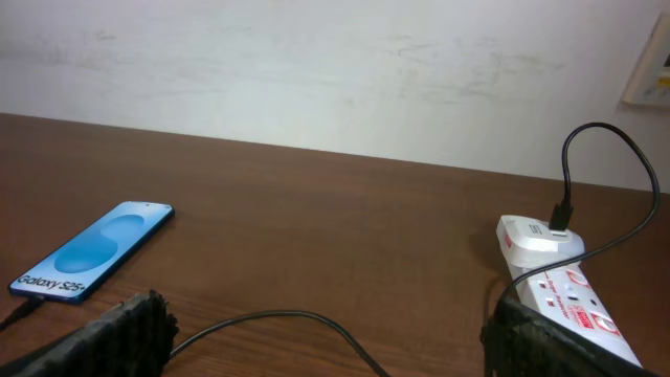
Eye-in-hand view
Question: Looking at this frame, how far are the fingertips from the phone near (70, 272)?
Answer: 345 mm

